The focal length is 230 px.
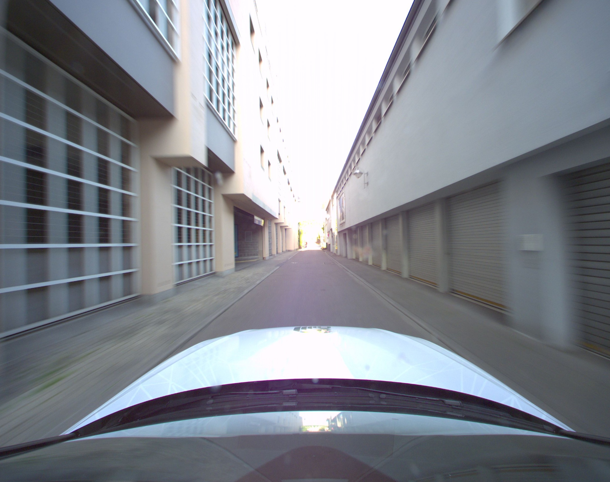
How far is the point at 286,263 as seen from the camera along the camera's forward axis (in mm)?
16983

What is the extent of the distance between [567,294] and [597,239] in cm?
81

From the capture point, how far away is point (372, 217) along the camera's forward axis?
11.3 m

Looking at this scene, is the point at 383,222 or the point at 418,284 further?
the point at 383,222

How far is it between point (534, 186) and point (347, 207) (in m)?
15.1

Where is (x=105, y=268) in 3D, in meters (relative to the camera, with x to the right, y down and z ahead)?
(-4.28, 0.60, 4.80)

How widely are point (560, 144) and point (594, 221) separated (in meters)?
1.04

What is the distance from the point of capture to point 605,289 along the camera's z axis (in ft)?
9.14

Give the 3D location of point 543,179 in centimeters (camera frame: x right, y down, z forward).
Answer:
(328, -83, 320)

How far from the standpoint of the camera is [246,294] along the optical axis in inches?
272

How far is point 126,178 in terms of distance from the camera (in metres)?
5.68

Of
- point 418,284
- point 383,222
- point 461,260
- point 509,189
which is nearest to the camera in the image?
point 509,189

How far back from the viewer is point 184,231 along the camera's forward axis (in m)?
7.70

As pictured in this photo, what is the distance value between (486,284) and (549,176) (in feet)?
8.81

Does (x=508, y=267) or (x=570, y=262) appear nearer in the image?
(x=570, y=262)

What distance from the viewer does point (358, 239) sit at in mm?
17029

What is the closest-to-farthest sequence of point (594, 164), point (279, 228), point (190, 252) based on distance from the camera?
point (594, 164)
point (190, 252)
point (279, 228)

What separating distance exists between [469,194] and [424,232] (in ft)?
7.82

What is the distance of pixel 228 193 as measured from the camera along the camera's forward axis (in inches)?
399

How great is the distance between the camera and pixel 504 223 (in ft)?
12.3

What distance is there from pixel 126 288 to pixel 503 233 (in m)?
7.81

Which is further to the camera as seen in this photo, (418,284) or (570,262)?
(418,284)

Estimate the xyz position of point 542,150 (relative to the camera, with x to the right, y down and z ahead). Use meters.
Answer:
(3.20, -1.21, 3.13)
